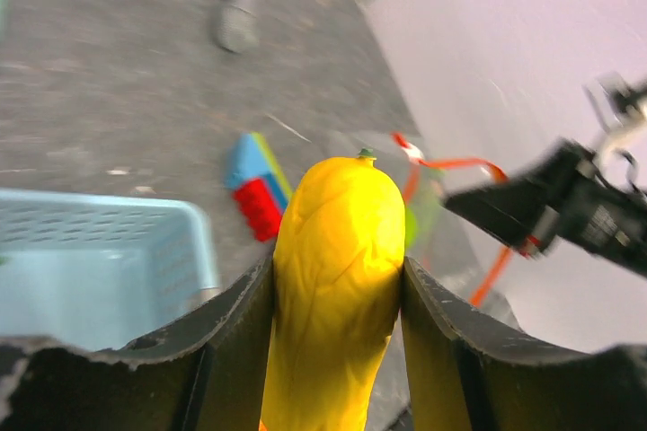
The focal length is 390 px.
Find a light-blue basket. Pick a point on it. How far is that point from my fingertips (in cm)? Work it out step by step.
Where the fingertips would meet: at (338, 265), depth ≈ 14.9 cm
Light-blue basket: at (102, 276), depth ≈ 29.6 cm
Forward = object depth − fingertip depth = 29.6 − 14.9 = 14.7 cm
Right of the fingertips ≈ -18.3 cm
Down from the fingertips ≈ 2.7 cm
Total distance = √(forward² + right² + down²) = √(14.7² + (-18.3)² + 2.7²) = 23.6 cm
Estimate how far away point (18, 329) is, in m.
0.251
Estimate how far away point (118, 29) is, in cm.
38.6
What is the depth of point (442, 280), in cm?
65.3
